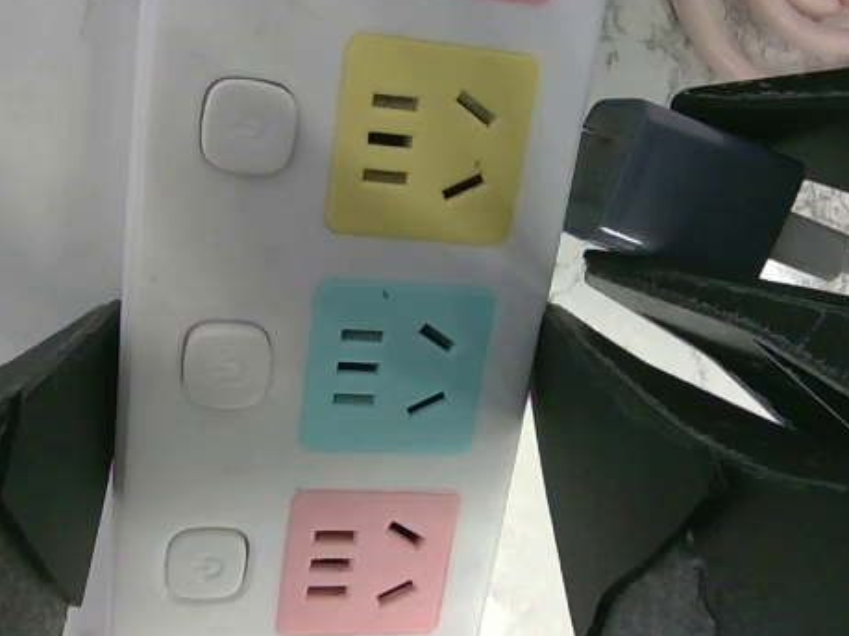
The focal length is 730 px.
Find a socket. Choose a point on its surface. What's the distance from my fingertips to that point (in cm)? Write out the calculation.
Where the fingertips would meet: at (326, 321), depth ≈ 14.9 cm
Socket: at (367, 559), depth ≈ 13.8 cm
Ahead = object depth − fingertip depth = 13.8 − 14.9 = -1.1 cm
Right of the fingertips ≈ 0.8 cm
Down from the fingertips ≈ 4.4 cm
Straight-line distance = √(ahead² + right² + down²) = √((-1.1)² + 0.8² + 4.4²) = 4.6 cm
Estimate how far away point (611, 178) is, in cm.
13.2
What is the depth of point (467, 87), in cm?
12.2
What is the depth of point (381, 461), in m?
0.134
